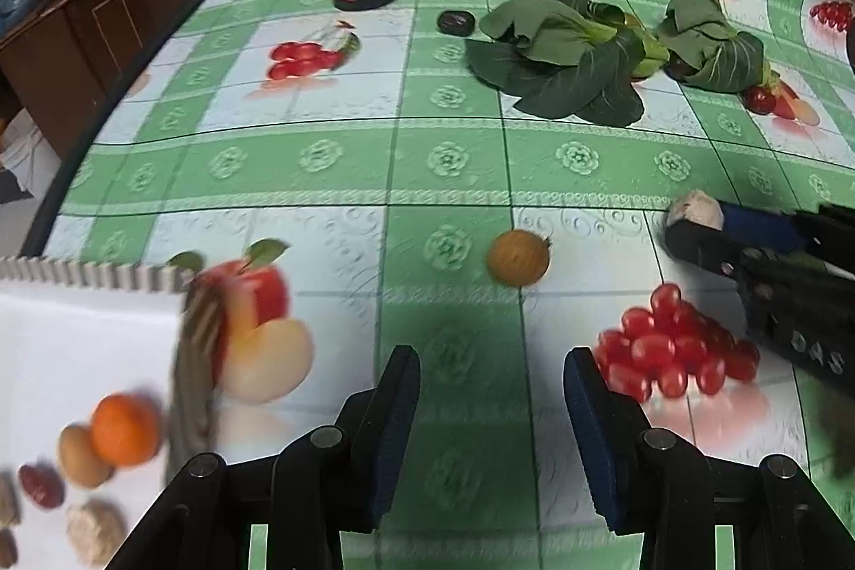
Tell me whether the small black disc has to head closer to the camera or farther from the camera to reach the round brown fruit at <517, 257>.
closer

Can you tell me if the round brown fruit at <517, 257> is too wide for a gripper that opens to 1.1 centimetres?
yes

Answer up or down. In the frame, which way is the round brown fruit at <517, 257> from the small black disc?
down

